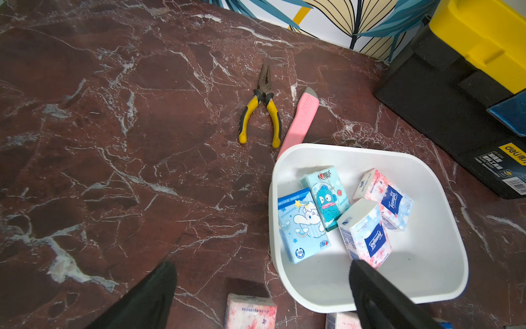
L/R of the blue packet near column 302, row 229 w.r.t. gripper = right
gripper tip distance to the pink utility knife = 28cm
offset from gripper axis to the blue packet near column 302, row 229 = 5cm to the right, 8cm down
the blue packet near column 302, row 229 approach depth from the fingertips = 10cm
